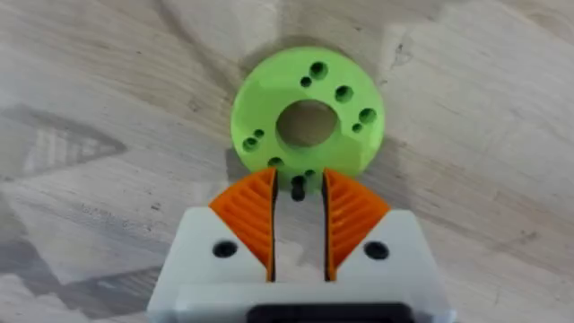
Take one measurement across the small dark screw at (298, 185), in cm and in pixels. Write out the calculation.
True span: about 1.6 cm
Edge pixels: (298, 176), (298, 201)
Apparent span = 201 - 176 = 25 px
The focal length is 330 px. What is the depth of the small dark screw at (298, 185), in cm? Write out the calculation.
Depth = focal length * true span / apparent span = 330 * 1.6 / 25 = 21.1 cm
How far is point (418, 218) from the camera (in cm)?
24.0
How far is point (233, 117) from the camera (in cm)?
20.1
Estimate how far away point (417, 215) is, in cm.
23.9
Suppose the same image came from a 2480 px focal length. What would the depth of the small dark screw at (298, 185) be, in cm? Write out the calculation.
Depth = focal length * true span / apparent span = 2480 * 1.6 / 25 = 158.7 cm
